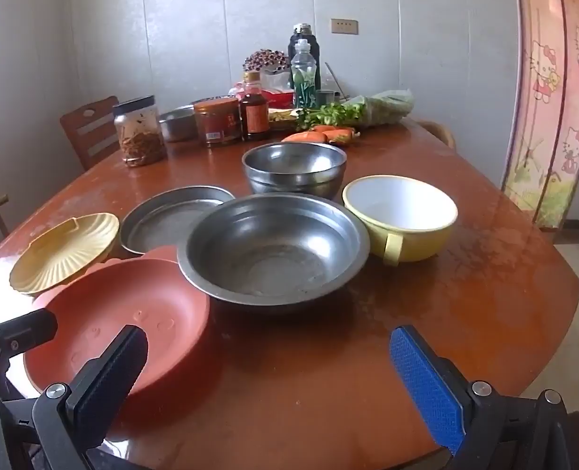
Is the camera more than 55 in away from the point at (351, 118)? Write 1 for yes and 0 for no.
0

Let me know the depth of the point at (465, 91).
46.1 in.

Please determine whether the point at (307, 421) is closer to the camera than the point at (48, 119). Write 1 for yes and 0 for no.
1

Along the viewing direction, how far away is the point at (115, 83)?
45.7 in.

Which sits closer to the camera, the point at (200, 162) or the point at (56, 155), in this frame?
The point at (200, 162).

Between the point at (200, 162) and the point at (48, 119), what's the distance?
46.3 in.

